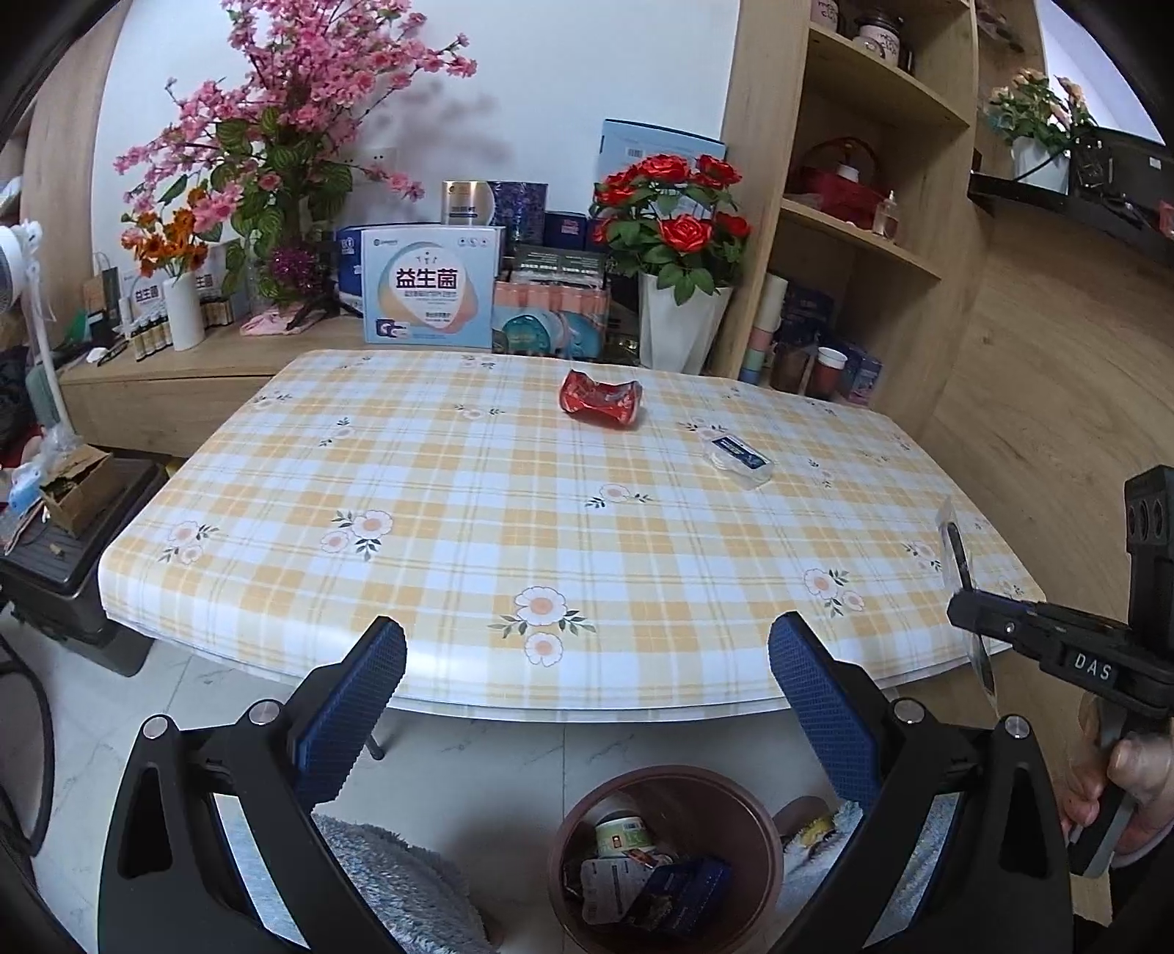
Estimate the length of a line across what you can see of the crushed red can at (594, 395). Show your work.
Real span ~ 9.8 cm
Endpoints: (561, 389), (639, 405)
Span in the image = sqrt((639 - 561)**2 + (405 - 389)**2) = 80 px
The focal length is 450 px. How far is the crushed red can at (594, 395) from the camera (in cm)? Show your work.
Depth = focal length * real span / span in the image = 450 * 9.8 / 80 = 55.1 cm
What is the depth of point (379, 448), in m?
0.47
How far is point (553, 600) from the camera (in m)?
0.34
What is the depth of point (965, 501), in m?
0.58
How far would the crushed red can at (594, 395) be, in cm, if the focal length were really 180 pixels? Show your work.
Depth = focal length * real span / span in the image = 180 * 9.8 / 80 = 22.1 cm
